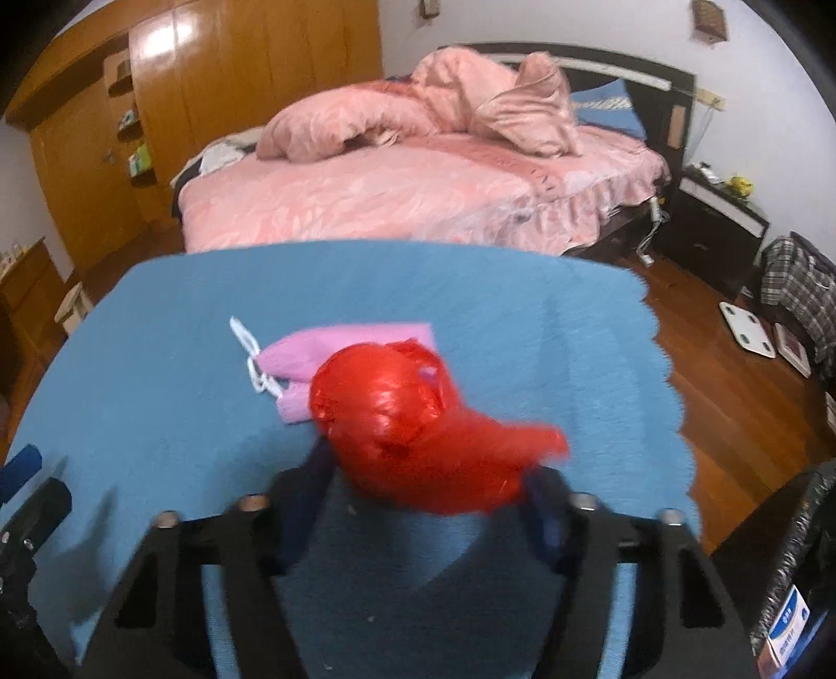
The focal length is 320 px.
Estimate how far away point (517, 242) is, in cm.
60.2
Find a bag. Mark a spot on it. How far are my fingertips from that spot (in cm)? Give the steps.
Where the fingertips would meet: at (421, 445), depth ≈ 12.9 cm
Bag: at (418, 418), depth ≈ 9.8 cm
Ahead = object depth − fingertip depth = 9.8 − 12.9 = -3.1 cm
Right of the fingertips ≈ -0.1 cm
Down from the fingertips ≈ -1.7 cm
Distance = √(ahead² + right² + down²) = √((-3.1)² + (-0.1)² + (-1.7)²) = 3.5 cm
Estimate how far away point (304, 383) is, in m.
0.144
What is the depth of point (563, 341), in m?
0.168
